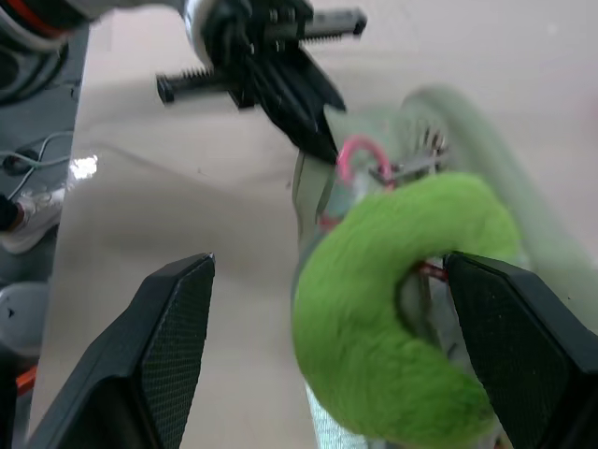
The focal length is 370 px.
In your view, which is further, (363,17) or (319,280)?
(363,17)

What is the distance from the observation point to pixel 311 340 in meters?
0.093

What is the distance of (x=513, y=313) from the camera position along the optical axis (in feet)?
0.236

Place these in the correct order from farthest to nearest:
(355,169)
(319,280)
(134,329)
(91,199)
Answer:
(91,199) → (355,169) → (319,280) → (134,329)

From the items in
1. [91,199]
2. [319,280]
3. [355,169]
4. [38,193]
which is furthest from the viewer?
[38,193]

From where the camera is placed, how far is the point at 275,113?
0.586 feet

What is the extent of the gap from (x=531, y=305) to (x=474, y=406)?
0.098 ft

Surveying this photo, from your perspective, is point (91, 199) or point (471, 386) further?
point (91, 199)

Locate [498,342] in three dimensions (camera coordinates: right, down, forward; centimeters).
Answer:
(4.3, 2.5, 7.7)

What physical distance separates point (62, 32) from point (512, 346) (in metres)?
0.306

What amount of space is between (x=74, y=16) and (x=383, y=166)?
0.234m

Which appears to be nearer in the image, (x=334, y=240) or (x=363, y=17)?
(x=334, y=240)

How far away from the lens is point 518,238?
109 mm

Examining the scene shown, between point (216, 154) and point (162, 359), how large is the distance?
0.280 meters

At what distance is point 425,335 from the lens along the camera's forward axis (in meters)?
0.099

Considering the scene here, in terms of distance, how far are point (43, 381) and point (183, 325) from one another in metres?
0.220

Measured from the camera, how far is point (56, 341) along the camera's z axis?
0.243 meters

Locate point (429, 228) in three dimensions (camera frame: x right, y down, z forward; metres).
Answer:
(0.037, 0.001, 0.100)

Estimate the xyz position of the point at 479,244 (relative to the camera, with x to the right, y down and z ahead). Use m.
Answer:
(0.052, 0.006, 0.102)

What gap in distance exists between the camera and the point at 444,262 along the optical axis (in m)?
0.101

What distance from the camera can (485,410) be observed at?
0.268 ft

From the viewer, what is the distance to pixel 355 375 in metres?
0.091
